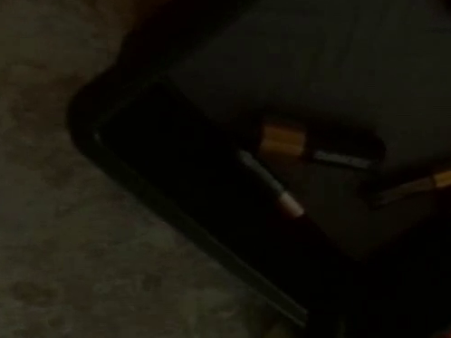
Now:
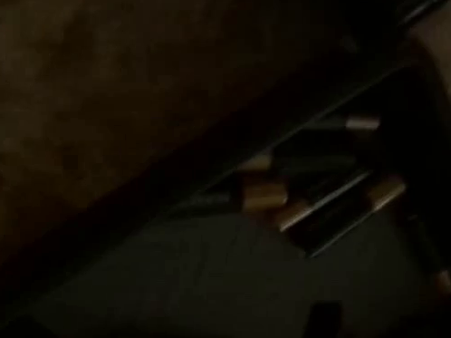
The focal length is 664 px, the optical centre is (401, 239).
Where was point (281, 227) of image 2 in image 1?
out of view
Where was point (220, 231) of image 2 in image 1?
out of view
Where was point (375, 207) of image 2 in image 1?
out of view
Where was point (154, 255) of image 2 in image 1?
[301, 20]
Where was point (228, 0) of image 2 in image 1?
out of view
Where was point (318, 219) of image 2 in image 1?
out of view
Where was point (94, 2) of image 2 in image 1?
out of view
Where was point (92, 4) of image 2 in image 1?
out of view
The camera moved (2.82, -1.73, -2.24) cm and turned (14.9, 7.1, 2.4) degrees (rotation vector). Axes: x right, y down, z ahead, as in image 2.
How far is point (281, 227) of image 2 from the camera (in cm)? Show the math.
Same point in image 1: out of view, so can't triangulate
Estimated depth ≈ 24.4 cm
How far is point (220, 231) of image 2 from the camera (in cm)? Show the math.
Same point in image 1: out of view, so can't triangulate
Estimated depth ≈ 24.4 cm
